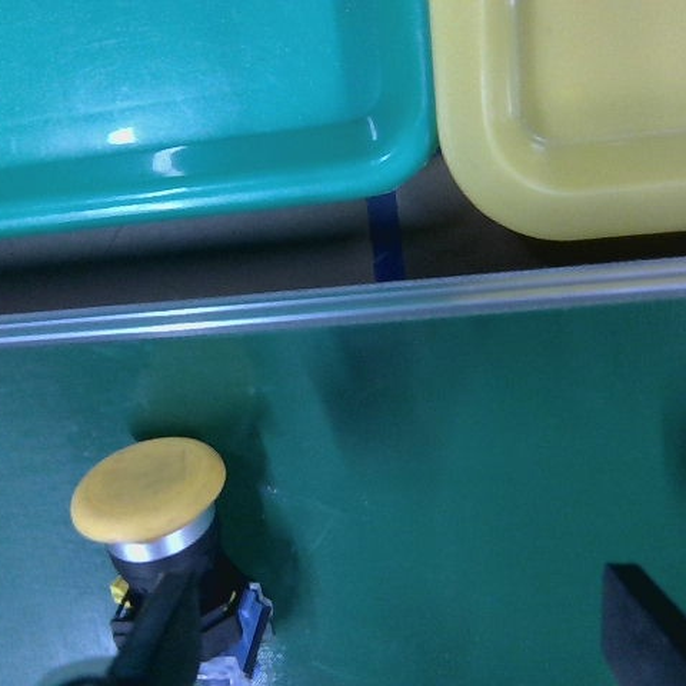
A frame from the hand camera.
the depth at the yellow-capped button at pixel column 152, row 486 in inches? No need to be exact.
The depth is 7 inches.

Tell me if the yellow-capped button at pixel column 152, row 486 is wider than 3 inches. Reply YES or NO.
NO.

